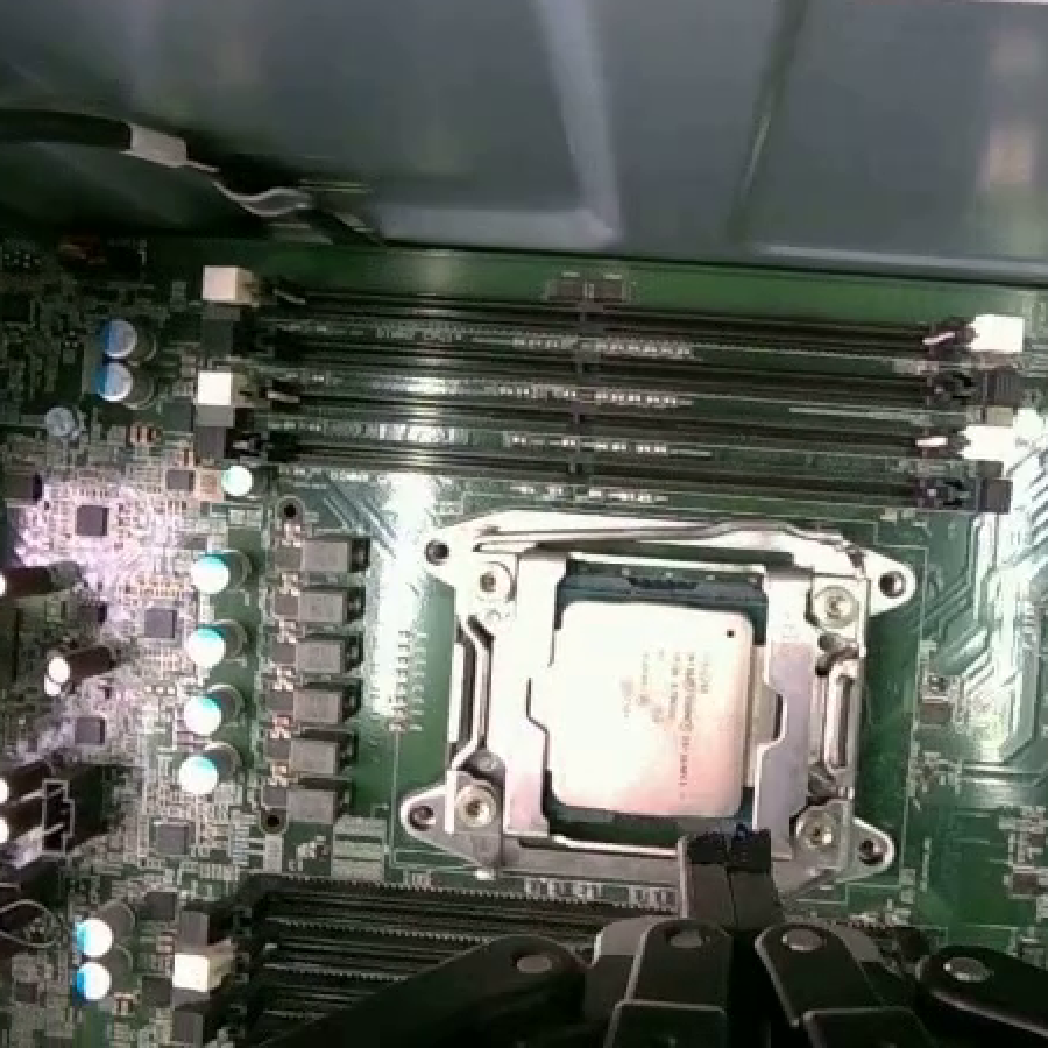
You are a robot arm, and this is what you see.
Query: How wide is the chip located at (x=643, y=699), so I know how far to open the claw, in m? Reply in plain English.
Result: To grasp the chip located at (x=643, y=699), the gripper must open about 0.042 metres.
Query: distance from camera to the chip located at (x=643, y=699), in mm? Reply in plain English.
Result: The camera is separated from the chip located at (x=643, y=699) by 184 millimetres.
